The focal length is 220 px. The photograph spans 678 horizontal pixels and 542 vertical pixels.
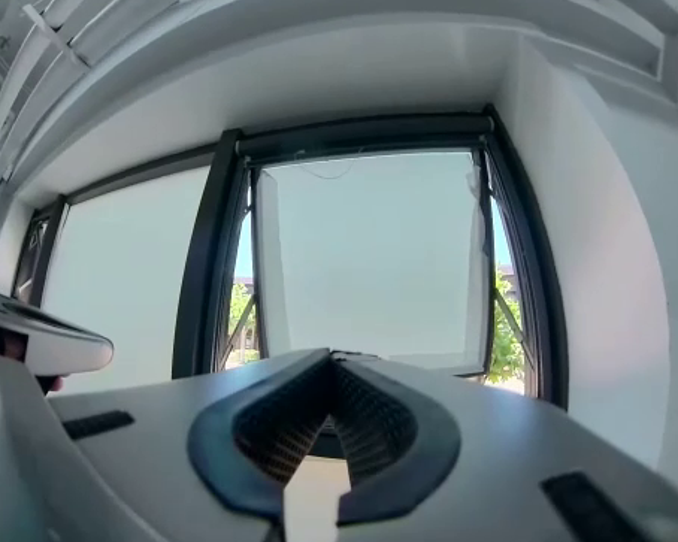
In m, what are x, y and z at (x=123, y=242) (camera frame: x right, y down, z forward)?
(-1.075, -0.105, 0.852)

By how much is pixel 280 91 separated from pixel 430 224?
64.2 centimetres

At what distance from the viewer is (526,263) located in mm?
477

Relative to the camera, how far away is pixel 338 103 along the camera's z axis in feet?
1.954

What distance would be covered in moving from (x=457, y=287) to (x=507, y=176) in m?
0.377

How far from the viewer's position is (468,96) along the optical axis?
537 mm

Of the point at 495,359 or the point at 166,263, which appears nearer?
the point at 495,359

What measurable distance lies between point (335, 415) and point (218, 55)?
80.6 centimetres

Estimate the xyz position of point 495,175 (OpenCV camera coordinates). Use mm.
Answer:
(476, -273, 568)

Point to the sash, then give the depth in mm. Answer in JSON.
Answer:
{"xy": [366, 256], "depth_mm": 746}

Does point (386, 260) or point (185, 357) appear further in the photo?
point (386, 260)

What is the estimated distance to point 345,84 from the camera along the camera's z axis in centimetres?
52.5

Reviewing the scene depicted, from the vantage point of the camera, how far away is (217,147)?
0.655m

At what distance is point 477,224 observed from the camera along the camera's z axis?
0.670 m

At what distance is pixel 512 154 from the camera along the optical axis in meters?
0.507

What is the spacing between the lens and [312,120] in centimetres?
65.9

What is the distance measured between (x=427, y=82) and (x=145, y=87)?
3.078 ft

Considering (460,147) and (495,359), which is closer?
(460,147)
